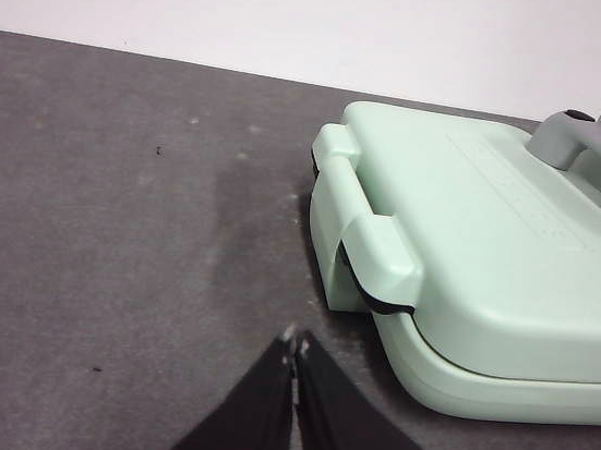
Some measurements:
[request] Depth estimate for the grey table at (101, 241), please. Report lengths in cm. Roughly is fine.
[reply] 33 cm.
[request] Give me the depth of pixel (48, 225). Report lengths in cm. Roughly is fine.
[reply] 33 cm.
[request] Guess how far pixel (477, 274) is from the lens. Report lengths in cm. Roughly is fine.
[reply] 22 cm.
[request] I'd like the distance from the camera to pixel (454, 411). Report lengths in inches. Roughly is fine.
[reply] 9 in.
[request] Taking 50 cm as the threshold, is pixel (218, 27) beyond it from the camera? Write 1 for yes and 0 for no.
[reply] 1
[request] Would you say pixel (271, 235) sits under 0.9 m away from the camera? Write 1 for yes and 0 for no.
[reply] 1
